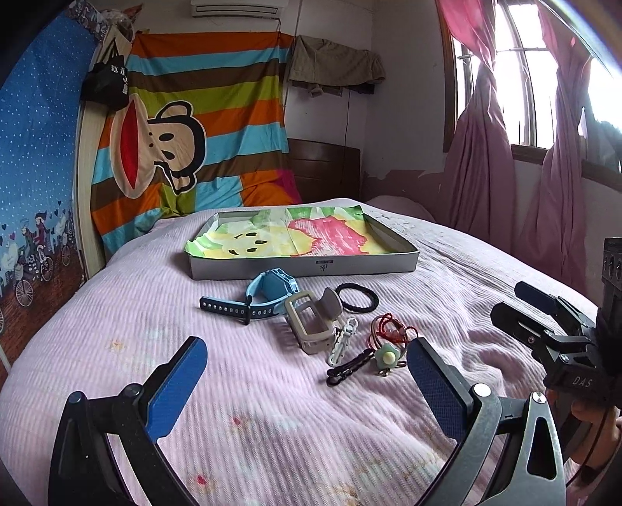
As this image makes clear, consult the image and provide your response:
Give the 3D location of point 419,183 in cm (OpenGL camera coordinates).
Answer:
(69.6, 54.6, -129.6)

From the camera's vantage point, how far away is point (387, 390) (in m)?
0.18

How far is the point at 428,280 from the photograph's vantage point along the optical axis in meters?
0.33

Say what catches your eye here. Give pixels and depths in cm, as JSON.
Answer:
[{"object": "paper-lined grey cardboard tray", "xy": [303, 266], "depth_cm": 31.7}]

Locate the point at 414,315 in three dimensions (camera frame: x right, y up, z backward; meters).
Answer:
(0.128, -0.053, -0.264)

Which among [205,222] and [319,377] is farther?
[205,222]

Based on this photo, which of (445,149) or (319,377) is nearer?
(319,377)

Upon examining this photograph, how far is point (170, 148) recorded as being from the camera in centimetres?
117.1

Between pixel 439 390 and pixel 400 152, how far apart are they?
5.645 feet

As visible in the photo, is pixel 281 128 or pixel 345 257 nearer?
pixel 345 257

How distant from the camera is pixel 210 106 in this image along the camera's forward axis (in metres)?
1.25

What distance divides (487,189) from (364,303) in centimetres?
99.7

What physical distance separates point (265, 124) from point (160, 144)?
71.4 cm

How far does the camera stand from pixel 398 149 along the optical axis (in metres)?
1.45

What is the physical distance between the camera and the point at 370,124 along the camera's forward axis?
5.566 feet

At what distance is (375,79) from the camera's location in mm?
1435

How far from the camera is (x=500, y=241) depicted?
2.609 feet

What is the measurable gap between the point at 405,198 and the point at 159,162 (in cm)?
148.5
